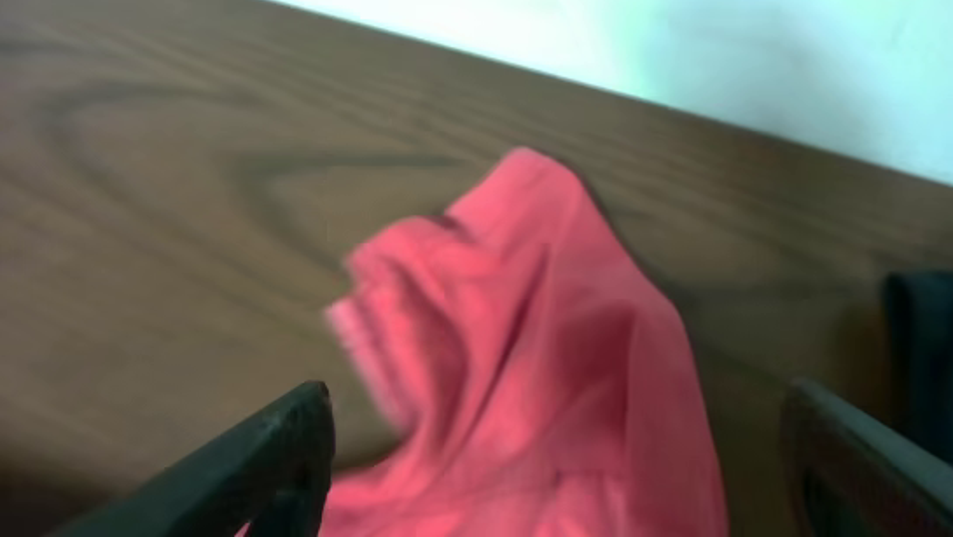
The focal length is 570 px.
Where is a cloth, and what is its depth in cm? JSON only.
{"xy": [511, 333], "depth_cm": 23.1}
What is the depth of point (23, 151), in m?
0.268
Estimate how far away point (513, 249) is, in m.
0.249
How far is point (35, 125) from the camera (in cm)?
27.5
